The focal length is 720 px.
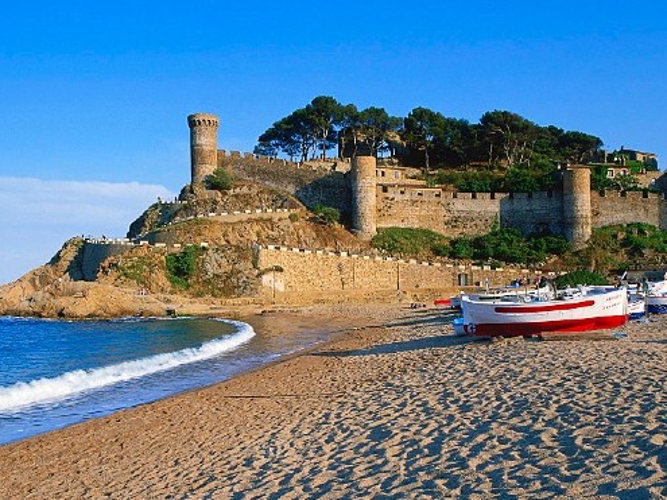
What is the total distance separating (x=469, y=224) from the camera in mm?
55849

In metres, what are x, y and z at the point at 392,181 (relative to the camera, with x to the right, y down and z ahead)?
(4.90, -5.71, 60.50)

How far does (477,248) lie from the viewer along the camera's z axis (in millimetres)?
53827

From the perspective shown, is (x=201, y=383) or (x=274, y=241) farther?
(x=274, y=241)

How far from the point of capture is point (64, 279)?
48.9 metres

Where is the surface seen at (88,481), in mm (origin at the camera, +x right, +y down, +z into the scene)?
(-2976, 2813, 8643)

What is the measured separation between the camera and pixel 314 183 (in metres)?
56.8

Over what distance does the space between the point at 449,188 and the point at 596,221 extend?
38.1 ft

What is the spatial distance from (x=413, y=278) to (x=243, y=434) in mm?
38771

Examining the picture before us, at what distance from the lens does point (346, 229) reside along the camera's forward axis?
5391cm

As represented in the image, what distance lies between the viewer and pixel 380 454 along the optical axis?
26.8 ft

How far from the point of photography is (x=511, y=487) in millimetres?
6436

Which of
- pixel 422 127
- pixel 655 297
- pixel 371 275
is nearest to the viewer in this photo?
pixel 655 297

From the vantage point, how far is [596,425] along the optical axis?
834cm

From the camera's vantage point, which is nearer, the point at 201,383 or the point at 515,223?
the point at 201,383

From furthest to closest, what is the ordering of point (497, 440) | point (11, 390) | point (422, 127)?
point (422, 127), point (11, 390), point (497, 440)

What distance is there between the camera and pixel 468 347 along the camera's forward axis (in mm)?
17477

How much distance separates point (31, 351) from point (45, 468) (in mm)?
16442

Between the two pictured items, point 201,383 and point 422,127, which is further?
point 422,127

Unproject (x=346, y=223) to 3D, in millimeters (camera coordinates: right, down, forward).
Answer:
(996, -2030, 54599)

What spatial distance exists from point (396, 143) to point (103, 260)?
113 ft

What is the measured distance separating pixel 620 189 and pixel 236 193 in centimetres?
3092

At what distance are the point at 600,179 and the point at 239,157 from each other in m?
29.7
